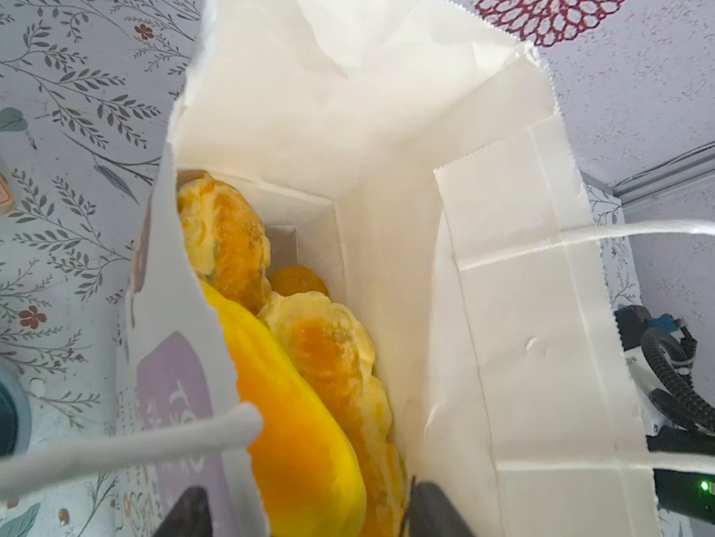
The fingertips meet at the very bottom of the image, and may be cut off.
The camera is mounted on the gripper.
### Where's the white paper bag at <371, 111> relative to the claw, left or right?
Options: left | right
right

### how far till the fingertips are even with the white paper bag at <371, 111>
Options: 4 inches | 6 inches | 15 inches | 9 inches
6 inches

